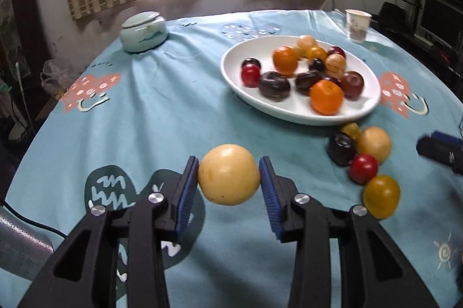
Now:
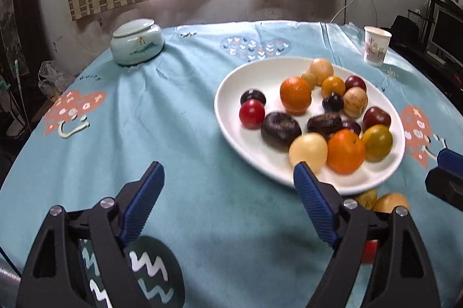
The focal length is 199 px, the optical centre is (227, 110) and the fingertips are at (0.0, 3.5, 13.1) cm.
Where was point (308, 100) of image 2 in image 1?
[295, 63]
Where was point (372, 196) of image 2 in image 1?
[354, 128]
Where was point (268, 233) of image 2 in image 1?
[272, 158]
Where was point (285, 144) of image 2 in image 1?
[278, 92]
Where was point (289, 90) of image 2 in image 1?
[280, 55]
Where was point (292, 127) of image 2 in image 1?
[283, 80]
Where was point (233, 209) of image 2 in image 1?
[242, 142]
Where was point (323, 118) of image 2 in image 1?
[306, 74]
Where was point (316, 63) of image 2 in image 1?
[301, 39]
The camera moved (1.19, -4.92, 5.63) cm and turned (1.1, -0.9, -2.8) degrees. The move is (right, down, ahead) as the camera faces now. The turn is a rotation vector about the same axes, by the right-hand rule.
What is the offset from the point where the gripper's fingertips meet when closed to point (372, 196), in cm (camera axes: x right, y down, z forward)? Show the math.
Same point in image 1: (354, 128)
Lens distortion: too large to triangulate
Depth ≈ 13.6 cm
Right of the camera ≈ 13.6 cm
Down from the camera ≈ 8.1 cm
From the fingertips = (right, down, depth) - fingertips = (13.6, 8.1, 13.6) - (0.0, 3.5, 13.1) = (13.6, 4.6, 0.5) cm
Between the fingers? no
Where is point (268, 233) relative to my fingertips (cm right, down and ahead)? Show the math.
Same point in image 1: (272, 158)
Lens distortion: too large to triangulate
Depth ≈ 14.5 cm
Right of the camera ≈ 3.5 cm
Down from the camera ≈ 10.7 cm
From the fingertips = (right, down, depth) - fingertips = (3.5, 10.7, 14.5) - (0.0, 3.5, 13.1) = (3.5, 7.2, 1.4) cm
Between the fingers? no
